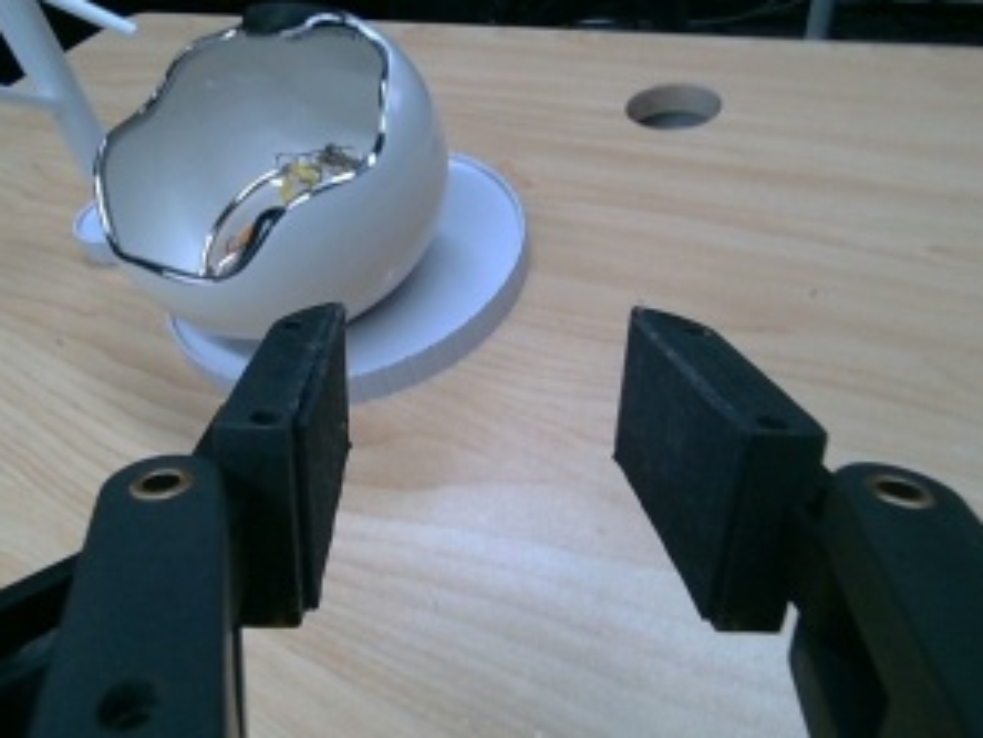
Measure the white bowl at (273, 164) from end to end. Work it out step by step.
Physical span ≈ 12.2 cm
Edges: (168, 307), (396, 47)
Span in the image = √((396 − 168)² + (307 − 47)²) = 346 px
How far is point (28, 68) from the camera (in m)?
0.332
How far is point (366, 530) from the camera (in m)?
0.243
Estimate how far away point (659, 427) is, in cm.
9.4
